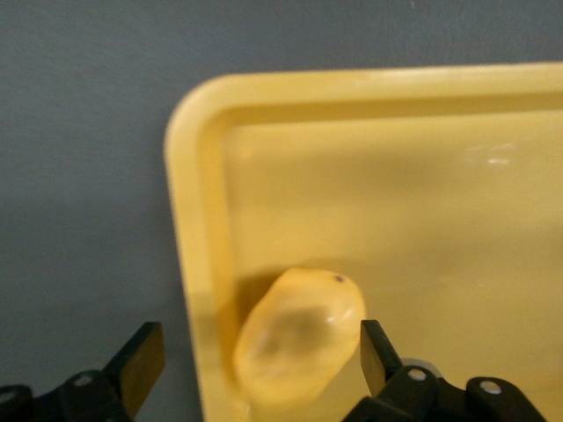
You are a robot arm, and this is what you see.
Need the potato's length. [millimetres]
About 89 mm.
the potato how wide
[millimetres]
About 57 mm.
